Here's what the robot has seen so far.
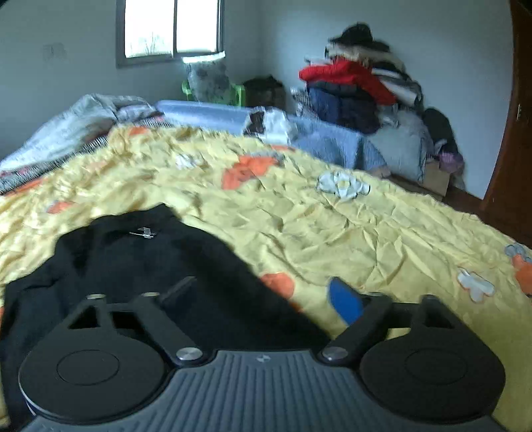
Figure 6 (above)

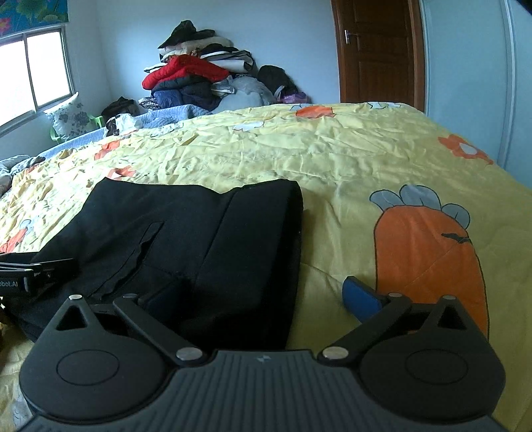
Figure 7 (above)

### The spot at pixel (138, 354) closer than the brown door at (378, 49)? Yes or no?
Yes

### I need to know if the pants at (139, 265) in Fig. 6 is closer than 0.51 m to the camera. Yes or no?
Yes

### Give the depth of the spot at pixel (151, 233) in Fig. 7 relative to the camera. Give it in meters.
Around 0.19 m

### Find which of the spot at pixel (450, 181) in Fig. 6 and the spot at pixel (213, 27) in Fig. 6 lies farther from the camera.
The spot at pixel (213, 27) in Fig. 6

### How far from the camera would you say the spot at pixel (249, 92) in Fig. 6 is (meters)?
Around 2.33 m

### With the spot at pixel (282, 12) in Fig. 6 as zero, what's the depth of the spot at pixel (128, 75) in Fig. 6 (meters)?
Around -0.39 m

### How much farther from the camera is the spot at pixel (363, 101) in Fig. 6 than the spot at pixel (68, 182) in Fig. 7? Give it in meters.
0.97 m

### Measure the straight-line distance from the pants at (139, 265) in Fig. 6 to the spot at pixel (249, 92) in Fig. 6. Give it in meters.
Around 2.53 m

